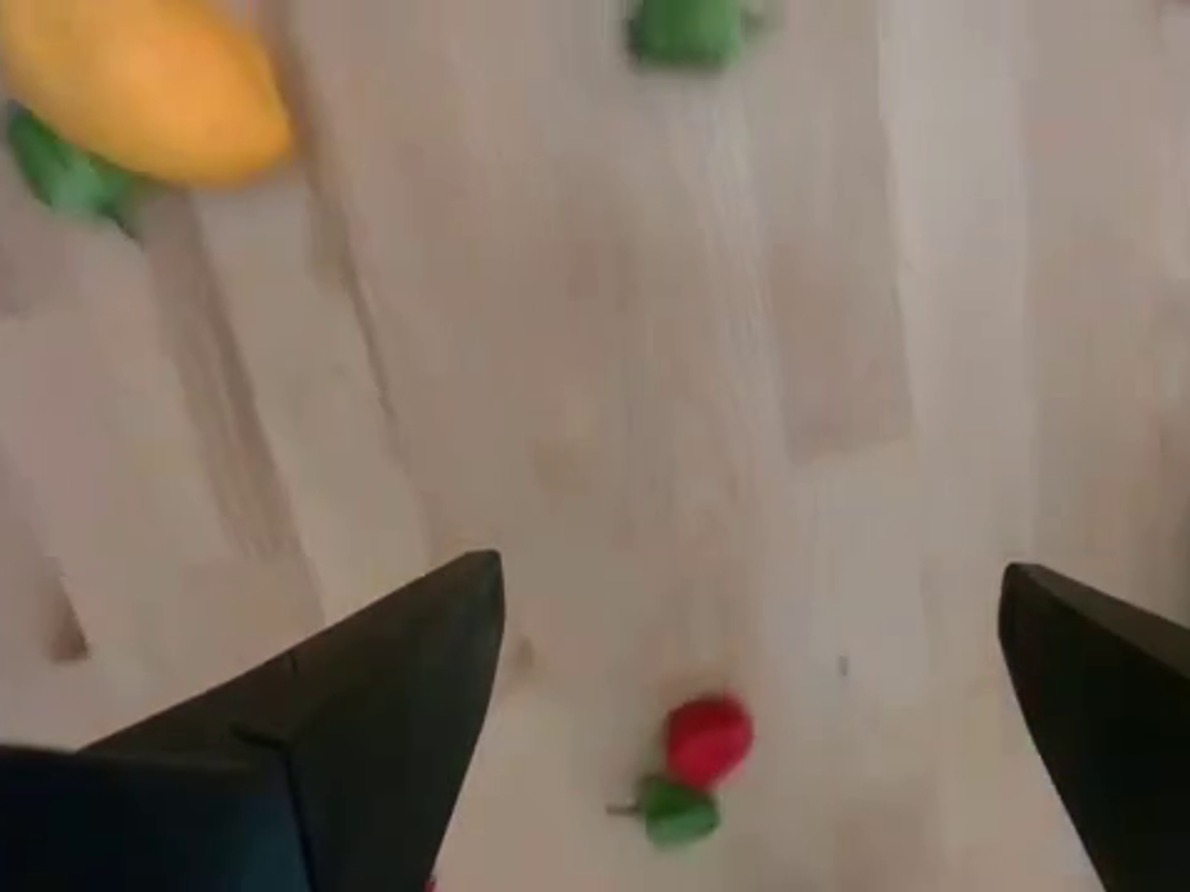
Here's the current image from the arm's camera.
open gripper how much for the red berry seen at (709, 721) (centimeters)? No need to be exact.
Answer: I'd put it at 3 cm.
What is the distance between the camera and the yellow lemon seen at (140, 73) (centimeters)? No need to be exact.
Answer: It's 21 cm away.
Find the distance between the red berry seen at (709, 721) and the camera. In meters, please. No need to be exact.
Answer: It's roughly 0.32 m from the lens.
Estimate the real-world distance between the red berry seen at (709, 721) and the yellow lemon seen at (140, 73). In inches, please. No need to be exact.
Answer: Roughly 11 in.
